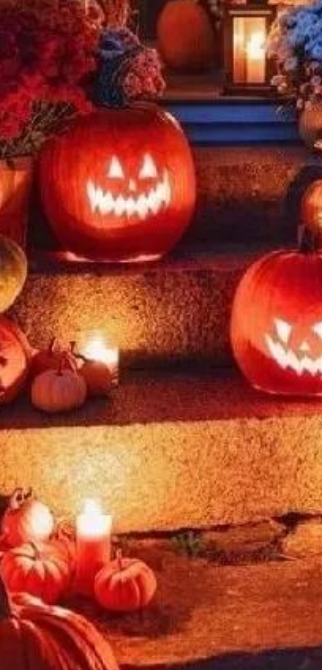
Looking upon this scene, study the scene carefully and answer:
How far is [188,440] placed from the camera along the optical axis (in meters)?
3.80

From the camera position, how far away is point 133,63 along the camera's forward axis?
500cm

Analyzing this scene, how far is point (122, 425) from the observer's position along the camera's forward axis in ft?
12.3

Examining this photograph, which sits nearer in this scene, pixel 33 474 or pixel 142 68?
pixel 33 474

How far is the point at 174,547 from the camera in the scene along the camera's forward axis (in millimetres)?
3843

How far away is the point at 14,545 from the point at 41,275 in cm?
102

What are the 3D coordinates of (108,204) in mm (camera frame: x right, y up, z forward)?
(-158, 388, 4496)

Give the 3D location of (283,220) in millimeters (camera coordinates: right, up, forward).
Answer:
(414, 387, 5093)

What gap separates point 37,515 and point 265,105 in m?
2.95

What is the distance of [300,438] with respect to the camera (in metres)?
3.85

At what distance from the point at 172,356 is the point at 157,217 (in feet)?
1.43

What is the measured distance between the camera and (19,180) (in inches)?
174

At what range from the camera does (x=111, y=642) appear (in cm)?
332

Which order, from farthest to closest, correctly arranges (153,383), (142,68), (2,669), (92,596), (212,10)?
(212,10)
(142,68)
(153,383)
(92,596)
(2,669)

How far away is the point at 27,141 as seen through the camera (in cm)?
448

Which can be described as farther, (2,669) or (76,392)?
(76,392)

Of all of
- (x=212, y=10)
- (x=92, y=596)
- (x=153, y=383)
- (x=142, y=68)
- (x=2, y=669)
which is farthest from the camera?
(x=212, y=10)

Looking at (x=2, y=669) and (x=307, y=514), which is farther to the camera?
(x=307, y=514)

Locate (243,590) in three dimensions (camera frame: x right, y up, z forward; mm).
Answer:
(195, -597, 3579)

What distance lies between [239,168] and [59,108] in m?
0.74

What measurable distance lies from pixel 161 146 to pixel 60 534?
4.49 feet

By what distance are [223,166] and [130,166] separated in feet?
2.01

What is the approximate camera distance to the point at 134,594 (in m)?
3.43
